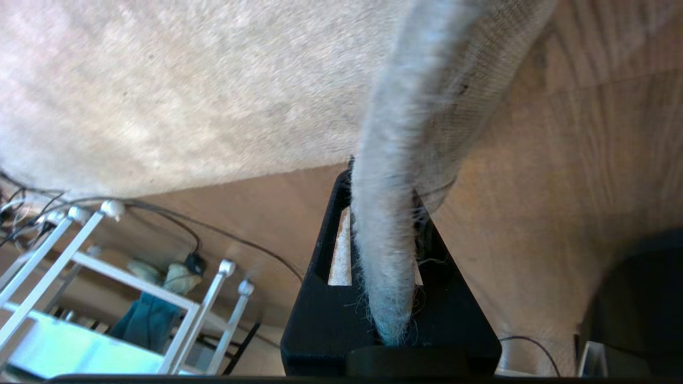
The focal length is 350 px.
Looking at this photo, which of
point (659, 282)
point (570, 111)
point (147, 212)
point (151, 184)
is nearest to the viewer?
point (570, 111)

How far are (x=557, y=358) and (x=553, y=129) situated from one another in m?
0.80

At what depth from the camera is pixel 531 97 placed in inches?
12.79

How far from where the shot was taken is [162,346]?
1.09 metres

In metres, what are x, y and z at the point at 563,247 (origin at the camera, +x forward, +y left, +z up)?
(0.497, -0.322, -0.070)

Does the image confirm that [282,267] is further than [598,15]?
Yes

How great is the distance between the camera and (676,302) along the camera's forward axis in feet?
1.25

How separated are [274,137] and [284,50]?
0.459ft

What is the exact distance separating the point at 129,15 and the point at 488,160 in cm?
42.5

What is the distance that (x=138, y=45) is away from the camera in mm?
394

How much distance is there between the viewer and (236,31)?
34.2 centimetres

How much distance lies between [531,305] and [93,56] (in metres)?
0.83

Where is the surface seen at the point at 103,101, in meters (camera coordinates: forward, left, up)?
(0.505, 0.347, 0.142)

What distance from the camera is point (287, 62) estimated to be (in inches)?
14.04

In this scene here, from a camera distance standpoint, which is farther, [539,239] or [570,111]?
[539,239]

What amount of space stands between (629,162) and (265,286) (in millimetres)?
987

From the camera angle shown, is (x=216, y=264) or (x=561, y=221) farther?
(x=216, y=264)

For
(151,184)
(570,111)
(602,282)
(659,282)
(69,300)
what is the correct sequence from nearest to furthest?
(570,111) < (659,282) < (602,282) < (151,184) < (69,300)

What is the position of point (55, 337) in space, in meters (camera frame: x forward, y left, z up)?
(1.064, 0.879, -0.428)

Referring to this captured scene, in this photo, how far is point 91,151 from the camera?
2.136 ft

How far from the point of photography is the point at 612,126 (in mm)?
322

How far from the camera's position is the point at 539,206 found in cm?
44.3

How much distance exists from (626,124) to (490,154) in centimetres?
12.4
